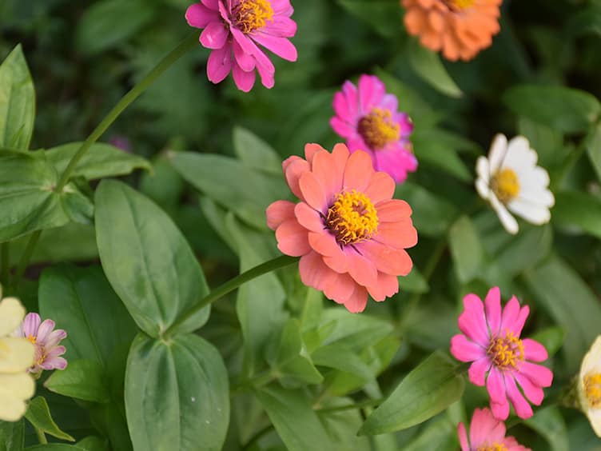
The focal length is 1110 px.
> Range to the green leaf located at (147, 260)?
42.4cm
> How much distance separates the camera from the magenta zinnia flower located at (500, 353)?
39.4cm
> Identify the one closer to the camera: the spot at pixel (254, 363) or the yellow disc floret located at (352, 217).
The yellow disc floret located at (352, 217)
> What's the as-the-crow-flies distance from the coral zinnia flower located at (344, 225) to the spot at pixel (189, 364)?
8.5cm
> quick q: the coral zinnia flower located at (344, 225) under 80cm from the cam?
Yes
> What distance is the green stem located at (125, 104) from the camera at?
38.0cm
